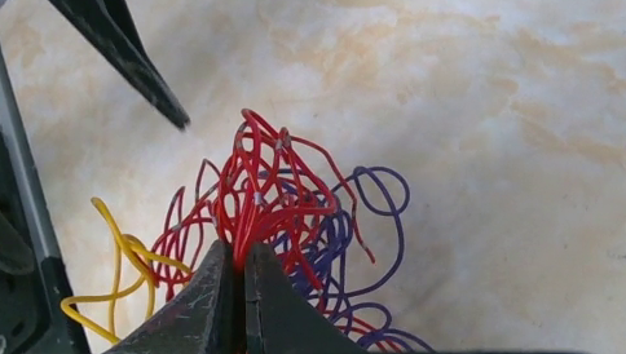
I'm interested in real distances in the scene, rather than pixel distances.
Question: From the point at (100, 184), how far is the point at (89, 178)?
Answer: 12 millimeters

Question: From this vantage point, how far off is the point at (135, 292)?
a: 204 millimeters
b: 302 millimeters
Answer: b

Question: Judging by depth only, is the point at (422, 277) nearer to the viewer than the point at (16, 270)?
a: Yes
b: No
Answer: b

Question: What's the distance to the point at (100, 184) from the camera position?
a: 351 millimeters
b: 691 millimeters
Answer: a

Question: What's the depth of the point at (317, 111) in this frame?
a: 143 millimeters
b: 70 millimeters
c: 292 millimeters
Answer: c

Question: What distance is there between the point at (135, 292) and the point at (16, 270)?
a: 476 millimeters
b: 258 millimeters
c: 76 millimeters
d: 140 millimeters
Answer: d

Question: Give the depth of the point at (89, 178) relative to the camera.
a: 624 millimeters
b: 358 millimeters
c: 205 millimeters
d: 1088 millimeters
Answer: b

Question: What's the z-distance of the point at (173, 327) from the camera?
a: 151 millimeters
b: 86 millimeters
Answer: b

